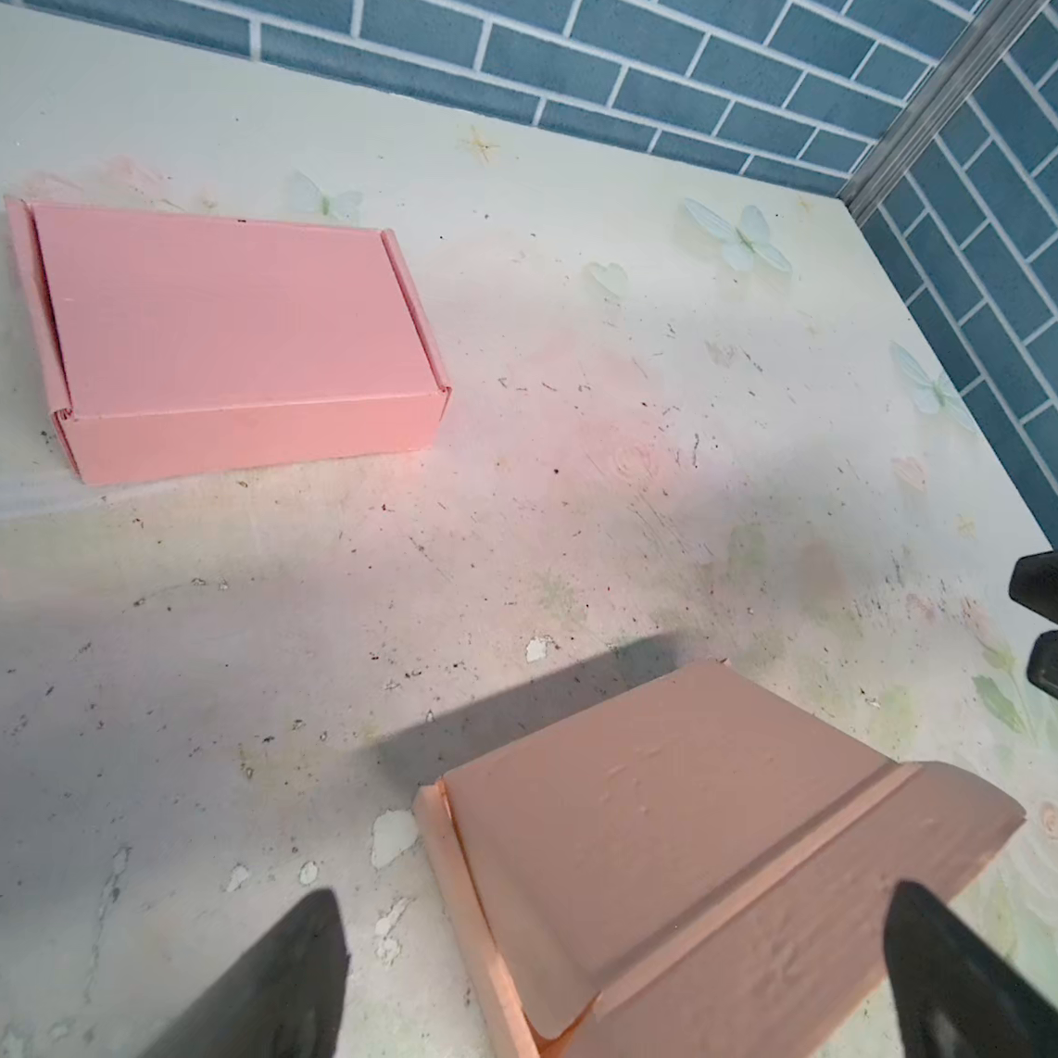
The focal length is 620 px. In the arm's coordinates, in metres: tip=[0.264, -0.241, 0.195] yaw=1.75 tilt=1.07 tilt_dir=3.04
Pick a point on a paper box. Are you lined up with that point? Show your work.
Paper box: at (673, 851)
Going straight down, the gripper lands at: (378, 940)
Offset right in the image ≈ 0.070 m
Offset up in the image ≈ 0.020 m
Image right, in the arm's axes = (cos(yaw), sin(yaw)) = (cos(1.75), sin(1.75)) = (-0.178, 0.984)
Image up, in the arm's axes = (-sin(yaw), cos(yaw)) = (-0.984, -0.178)
Move = offset right * image right + offset up * image up = 0.070 * (-0.178, 0.984) + 0.020 * (-0.984, -0.178) = (-0.032, 0.065) m
Goal = tip + move = (0.264, -0.241) + (-0.032, 0.065) = (0.232, -0.176) m
Distance to move = sqrt((-0.032)^2 + 0.065^2) = 0.072 m
Lined up (within 0.02 m)? 0.072 >= 0.02, so no
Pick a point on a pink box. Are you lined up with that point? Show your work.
Pink box: at (234, 342)
Going straight down, the gripper lands at: (378, 940)
Offset right in the image ≈ -0.104 m
Offset up in the image ≈ 0.208 m
Image right, in the arm's axes = (cos(yaw), sin(yaw)) = (cos(1.75), sin(1.75)) = (-0.178, 0.984)
Image up, in the arm's axes = (-sin(yaw), cos(yaw)) = (-0.984, -0.178)
Move = offset right * image right + offset up * image up = -0.104 * (-0.178, 0.984) + 0.208 * (-0.984, -0.178) = (-0.186, -0.139) m
Goal = tip + move = (0.264, -0.241) + (-0.186, -0.139) = (0.078, -0.380) m
Distance to move = sqrt((-0.186)^2 + (-0.139)^2) = 0.232 m
Lined up (within 0.02 m)? 0.232 >= 0.02, so no
